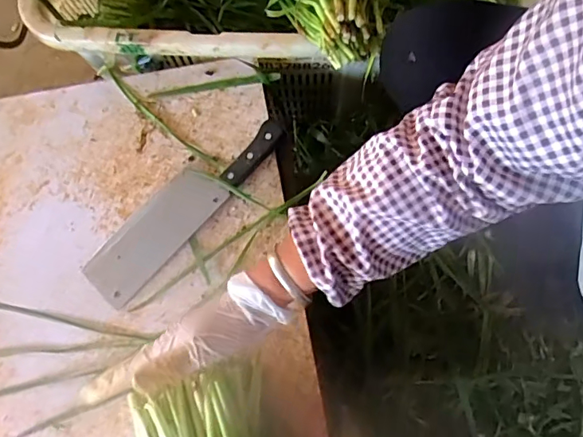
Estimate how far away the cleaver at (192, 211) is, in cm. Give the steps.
Edge pixels: (277, 119), (103, 299)
Real span ≈ 28.4 cm
Span in pixels = √((277 − 103)² + (299 − 119)²) = 250 px
Focal length ≈ 490 px
Distance from the camera = focal length × real span / span in pixels = 490 × 28.4 / 250 = 55.7 cm
